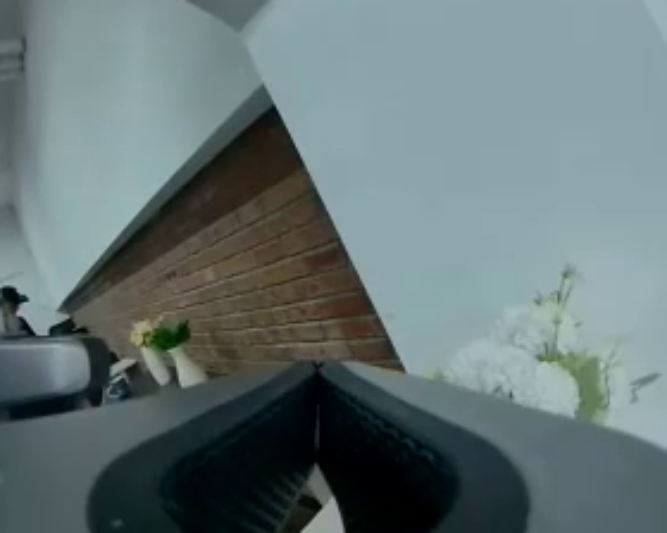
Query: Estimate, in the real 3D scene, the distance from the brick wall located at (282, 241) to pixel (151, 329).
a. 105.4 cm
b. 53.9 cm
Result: a.
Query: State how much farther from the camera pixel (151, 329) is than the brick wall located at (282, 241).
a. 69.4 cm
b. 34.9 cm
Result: a.
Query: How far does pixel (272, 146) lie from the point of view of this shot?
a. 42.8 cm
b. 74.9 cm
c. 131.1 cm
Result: b.
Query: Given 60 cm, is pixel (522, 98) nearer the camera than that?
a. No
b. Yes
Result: b.
